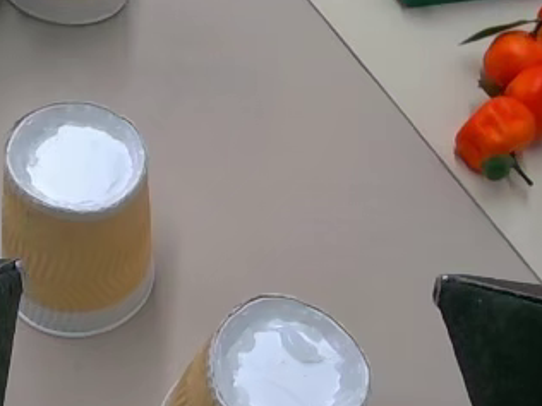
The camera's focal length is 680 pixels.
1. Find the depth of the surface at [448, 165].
15.9 in
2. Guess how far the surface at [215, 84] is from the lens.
15.8 in
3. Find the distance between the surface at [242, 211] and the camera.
13.9 in
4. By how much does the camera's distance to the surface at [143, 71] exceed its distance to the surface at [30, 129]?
5.8 in
